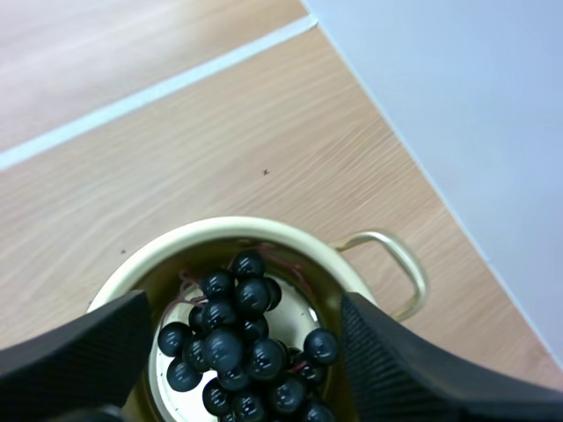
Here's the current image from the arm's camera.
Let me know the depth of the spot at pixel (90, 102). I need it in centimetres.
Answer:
The depth is 27.3 cm.
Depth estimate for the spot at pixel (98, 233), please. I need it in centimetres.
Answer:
Its depth is about 24.9 cm.
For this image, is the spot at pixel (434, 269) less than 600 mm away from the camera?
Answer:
yes
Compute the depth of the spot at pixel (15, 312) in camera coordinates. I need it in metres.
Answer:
Somewhere near 0.230 m.
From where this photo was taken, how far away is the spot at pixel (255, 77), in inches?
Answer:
It's about 11.6 in away.
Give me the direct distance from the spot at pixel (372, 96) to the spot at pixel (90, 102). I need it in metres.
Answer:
They're about 0.237 m apart.
